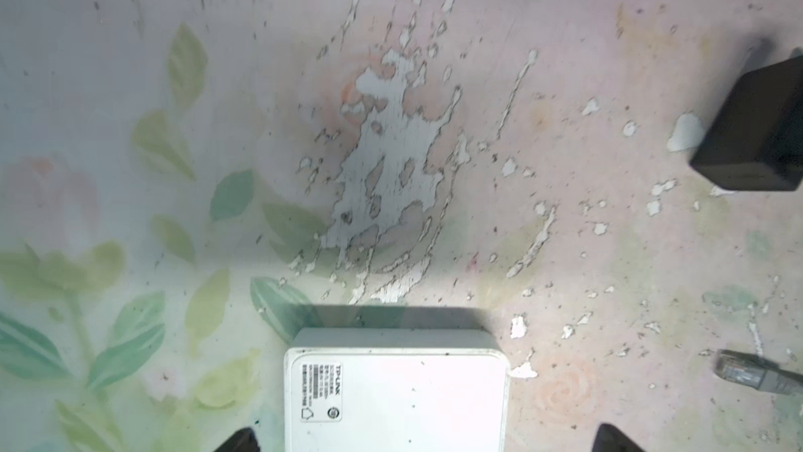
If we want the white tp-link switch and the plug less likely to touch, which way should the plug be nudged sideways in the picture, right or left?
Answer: right
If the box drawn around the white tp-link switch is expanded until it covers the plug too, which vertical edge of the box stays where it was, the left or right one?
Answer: left
